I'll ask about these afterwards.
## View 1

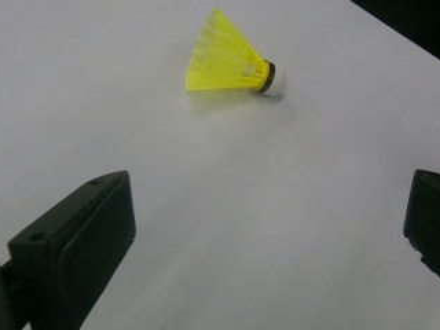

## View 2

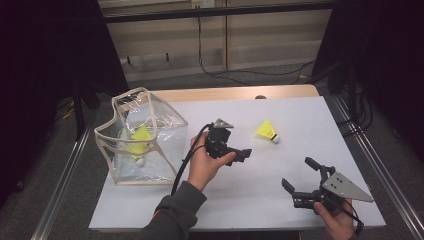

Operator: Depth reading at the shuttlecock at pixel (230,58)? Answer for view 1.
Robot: 22.3cm
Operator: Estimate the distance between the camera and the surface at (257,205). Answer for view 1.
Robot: 20.6cm
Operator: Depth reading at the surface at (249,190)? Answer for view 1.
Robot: 21.1cm
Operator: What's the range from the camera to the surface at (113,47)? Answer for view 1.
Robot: 26.3cm
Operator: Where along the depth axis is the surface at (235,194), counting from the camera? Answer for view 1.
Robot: 20.8cm
